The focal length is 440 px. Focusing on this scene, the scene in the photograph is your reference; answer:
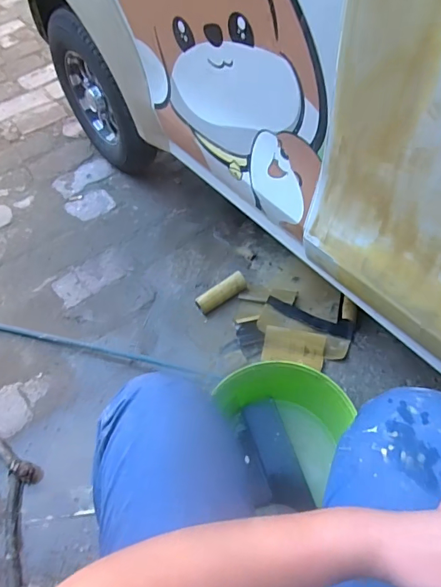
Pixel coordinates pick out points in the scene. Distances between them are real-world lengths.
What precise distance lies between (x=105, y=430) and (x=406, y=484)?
0.355 meters

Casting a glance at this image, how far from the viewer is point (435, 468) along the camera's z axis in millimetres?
458

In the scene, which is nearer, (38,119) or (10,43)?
(38,119)

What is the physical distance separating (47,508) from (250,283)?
69.5 cm

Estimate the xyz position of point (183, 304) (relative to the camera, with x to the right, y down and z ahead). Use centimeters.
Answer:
(-9.6, 2.8, 114.2)

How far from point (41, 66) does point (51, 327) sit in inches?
45.52

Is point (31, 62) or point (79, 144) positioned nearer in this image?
point (79, 144)

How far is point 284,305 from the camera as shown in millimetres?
1087

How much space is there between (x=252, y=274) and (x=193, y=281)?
162 millimetres

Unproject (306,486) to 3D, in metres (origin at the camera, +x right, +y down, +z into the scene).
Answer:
(0.156, 0.350, 0.799)

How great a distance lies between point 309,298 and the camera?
3.720ft

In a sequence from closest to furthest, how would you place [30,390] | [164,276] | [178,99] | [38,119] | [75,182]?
[178,99], [30,390], [164,276], [75,182], [38,119]

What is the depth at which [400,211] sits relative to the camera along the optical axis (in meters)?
0.579

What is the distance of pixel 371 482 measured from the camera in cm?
48.1

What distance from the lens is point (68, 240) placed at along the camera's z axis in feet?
4.212

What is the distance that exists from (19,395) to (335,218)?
825 millimetres

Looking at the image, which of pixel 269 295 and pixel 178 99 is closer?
pixel 178 99

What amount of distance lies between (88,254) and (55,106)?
66.0 centimetres

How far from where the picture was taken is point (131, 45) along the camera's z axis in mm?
903

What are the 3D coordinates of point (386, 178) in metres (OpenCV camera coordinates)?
(0.211, -0.146, 0.561)

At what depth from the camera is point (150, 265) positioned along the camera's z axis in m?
1.217

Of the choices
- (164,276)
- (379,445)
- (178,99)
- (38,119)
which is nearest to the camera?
(379,445)

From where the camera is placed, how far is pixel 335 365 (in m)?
1.014
